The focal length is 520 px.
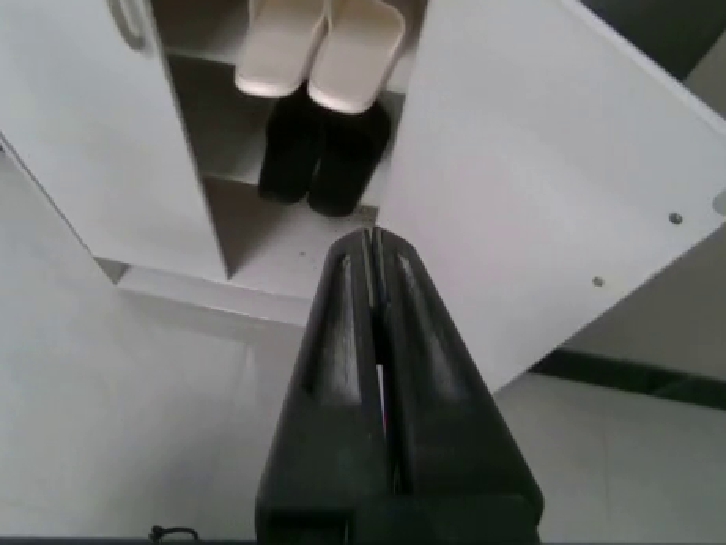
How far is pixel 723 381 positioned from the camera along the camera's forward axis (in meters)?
1.095

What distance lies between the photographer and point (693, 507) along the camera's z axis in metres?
1.068

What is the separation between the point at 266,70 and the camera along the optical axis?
0.577m

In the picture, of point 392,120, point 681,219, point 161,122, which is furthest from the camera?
point 392,120

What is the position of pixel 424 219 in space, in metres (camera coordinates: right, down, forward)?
(0.071, -0.064, 0.626)

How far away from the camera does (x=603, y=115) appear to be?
36.0 cm

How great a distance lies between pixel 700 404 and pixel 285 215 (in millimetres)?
969

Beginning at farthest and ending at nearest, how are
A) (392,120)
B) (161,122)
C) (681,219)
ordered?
1. (392,120)
2. (161,122)
3. (681,219)

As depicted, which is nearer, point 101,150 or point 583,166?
point 583,166

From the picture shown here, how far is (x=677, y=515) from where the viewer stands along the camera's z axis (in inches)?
41.74

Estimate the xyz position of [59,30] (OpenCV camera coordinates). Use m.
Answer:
(-0.312, -0.248, 0.512)

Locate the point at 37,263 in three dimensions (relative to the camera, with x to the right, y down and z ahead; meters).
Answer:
(-0.745, -0.020, 1.140)

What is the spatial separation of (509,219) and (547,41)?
0.170 meters

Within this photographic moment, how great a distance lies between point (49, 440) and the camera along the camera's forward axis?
3.295 ft

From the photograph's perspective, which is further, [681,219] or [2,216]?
[2,216]

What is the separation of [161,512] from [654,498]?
97.3 cm

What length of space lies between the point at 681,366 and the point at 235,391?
894 mm

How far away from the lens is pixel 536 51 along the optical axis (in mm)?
379

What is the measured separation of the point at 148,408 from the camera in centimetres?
104.5

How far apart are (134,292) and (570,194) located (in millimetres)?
983

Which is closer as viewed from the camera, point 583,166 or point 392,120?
point 583,166

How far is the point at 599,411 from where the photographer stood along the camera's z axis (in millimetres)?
1126

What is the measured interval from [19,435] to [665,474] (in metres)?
1.310
